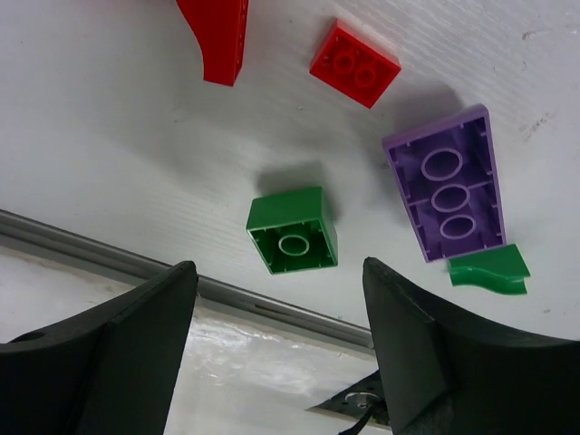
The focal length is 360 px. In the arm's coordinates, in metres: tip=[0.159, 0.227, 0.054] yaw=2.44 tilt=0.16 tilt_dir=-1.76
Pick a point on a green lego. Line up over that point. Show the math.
Green lego: at (291, 228)
Where the gripper would land: (281, 250)
Gap right in the image ≈ 0.005 m
Gap up in the image ≈ 0.012 m
Image right, in the arm's axes = (cos(yaw), sin(yaw)) = (cos(2.44), sin(2.44)) = (-0.764, 0.645)
Image up, in the arm's axes = (-sin(yaw), cos(yaw)) = (-0.645, -0.764)
Move = gap right * image right + gap up * image up = 0.005 * (-0.764, 0.645) + 0.012 * (-0.645, -0.764) = (-0.012, -0.006) m
New position = tip + move = (0.159, 0.227) + (-0.012, -0.006) = (0.147, 0.221) m
Length of the move = sqrt((-0.012)^2 + (-0.006)^2) = 0.013 m
Already lined up (within 0.02 m)? 0.013 < 0.02, so yes
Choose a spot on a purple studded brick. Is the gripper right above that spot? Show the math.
Purple studded brick: at (441, 160)
Where the gripper would land: (281, 250)
Gap right in the image ≈ 0.057 m
Gap up in the image ≈ 0.048 m
Image right, in the arm's axes = (cos(yaw), sin(yaw)) = (cos(2.44), sin(2.44)) = (-0.764, 0.645)
Image up, in the arm's axes = (-sin(yaw), cos(yaw)) = (-0.645, -0.764)
Move = gap right * image right + gap up * image up = 0.057 * (-0.764, 0.645) + 0.048 * (-0.645, -0.764) = (-0.075, 0.000) m
New position = tip + move = (0.159, 0.227) + (-0.075, 0.000) = (0.084, 0.227) m
Length of the move = sqrt((-0.075)^2 + 0.000^2) = 0.075 m
Lined up (within 0.02 m)? 0.075 >= 0.02, so no
